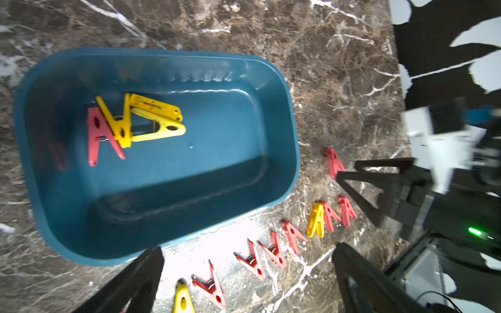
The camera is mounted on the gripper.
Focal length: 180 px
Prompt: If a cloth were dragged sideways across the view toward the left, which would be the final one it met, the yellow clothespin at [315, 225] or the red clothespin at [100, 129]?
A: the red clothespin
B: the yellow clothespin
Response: A

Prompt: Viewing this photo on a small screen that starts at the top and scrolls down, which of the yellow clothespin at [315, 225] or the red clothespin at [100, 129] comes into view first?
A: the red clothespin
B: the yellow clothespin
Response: A

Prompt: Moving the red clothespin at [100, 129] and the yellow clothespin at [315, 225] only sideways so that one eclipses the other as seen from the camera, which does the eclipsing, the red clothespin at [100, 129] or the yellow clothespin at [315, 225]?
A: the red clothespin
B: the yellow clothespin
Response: A

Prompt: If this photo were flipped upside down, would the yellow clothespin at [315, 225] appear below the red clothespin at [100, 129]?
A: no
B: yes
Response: A

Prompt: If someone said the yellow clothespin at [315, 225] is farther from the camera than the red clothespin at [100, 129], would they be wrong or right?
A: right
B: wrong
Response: A

